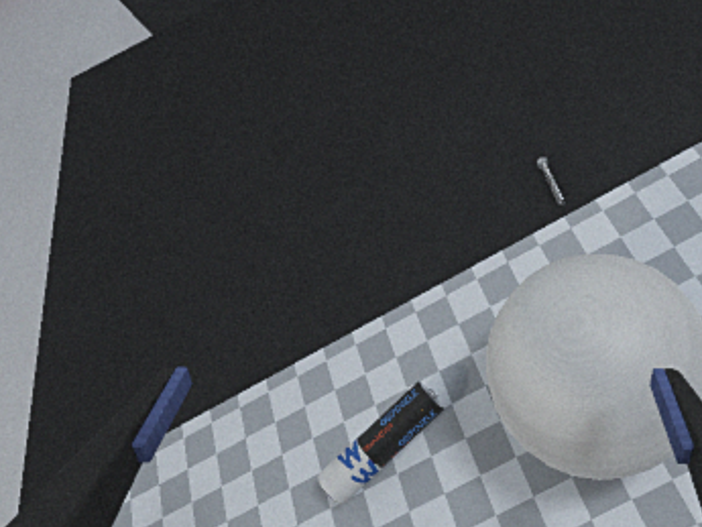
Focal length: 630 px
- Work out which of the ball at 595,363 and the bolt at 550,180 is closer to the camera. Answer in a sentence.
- I'd say the ball.
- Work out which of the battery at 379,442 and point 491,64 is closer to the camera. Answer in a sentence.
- I'd say the battery at 379,442.
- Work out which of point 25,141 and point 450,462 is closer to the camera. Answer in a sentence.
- I'd say point 450,462.
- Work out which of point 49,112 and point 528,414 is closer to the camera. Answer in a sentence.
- I'd say point 528,414.
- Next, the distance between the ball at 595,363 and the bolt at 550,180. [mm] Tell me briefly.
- Looks like 124 mm.
